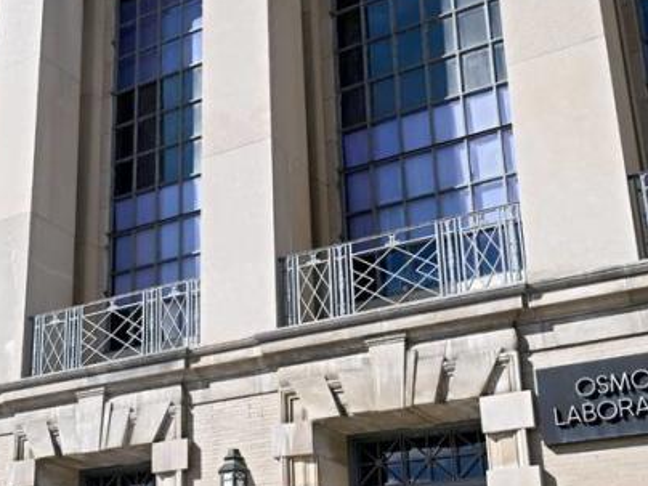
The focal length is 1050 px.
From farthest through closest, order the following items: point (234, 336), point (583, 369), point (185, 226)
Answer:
point (185, 226) → point (234, 336) → point (583, 369)

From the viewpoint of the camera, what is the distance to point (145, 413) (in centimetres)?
1336

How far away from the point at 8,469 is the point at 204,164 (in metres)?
5.09

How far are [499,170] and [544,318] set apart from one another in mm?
3115

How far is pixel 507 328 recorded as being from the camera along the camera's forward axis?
1156 cm

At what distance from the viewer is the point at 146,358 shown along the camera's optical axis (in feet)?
44.2

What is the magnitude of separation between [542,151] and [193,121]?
255 inches

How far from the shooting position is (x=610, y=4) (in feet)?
43.0

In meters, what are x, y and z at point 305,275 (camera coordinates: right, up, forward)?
(-0.24, -0.41, 13.45)

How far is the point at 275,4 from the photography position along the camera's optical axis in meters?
14.9

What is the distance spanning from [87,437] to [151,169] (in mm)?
5084

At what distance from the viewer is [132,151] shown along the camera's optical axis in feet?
57.1

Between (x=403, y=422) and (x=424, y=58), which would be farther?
(x=424, y=58)

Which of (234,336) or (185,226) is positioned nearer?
(234,336)

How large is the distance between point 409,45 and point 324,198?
8.27ft

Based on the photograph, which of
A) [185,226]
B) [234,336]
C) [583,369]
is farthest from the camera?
[185,226]

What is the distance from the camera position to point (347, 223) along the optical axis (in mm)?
14947

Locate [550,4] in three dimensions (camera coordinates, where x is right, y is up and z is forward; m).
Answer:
(2.57, 2.75, 12.99)

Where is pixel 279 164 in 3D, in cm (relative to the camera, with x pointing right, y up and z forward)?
(-59, 102, 1395)

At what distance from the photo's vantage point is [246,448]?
12615 mm

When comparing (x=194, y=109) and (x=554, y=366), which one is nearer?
(x=554, y=366)

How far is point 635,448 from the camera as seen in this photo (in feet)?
34.8

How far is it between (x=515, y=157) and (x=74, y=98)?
7830mm
